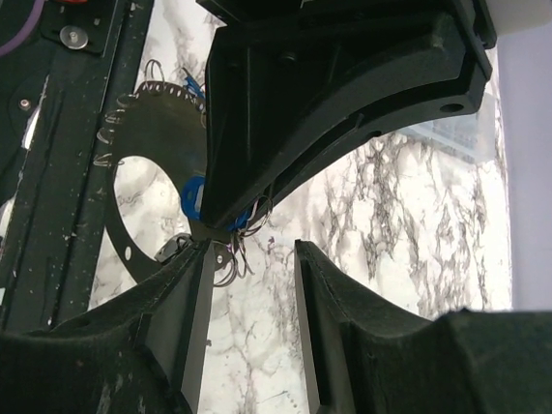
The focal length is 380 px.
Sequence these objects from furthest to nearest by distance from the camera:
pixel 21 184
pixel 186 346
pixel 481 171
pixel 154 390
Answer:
pixel 481 171, pixel 21 184, pixel 186 346, pixel 154 390

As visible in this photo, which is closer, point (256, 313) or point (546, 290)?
point (256, 313)

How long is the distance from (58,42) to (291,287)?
16.48 inches

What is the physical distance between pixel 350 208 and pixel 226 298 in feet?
0.76

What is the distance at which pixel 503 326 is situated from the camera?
0.03m

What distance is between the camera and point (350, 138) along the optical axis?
0.15 metres

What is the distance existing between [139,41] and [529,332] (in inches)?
21.35

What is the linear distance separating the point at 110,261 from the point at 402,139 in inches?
19.55

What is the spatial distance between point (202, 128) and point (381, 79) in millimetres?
118

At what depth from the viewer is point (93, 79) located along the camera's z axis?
44.8 centimetres

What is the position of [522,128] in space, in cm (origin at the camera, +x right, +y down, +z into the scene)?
(49.5, -15.8, 76.0)

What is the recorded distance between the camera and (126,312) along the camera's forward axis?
3.10 inches

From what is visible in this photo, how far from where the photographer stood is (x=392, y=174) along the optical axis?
628 millimetres

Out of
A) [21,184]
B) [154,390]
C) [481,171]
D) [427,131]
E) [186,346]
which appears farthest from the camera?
[481,171]

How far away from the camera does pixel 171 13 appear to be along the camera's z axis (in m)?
0.51

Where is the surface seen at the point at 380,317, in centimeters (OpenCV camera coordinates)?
(2.0, 2.1, 7.4)

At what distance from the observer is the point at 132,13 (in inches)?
19.12

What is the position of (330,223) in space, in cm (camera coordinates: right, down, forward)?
(7.9, 2.5, 55.8)

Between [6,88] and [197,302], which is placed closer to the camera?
[197,302]

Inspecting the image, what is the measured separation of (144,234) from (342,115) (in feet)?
1.19

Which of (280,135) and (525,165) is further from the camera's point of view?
(525,165)

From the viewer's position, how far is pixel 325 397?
0.255 feet

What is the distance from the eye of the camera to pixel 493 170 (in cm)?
74.6
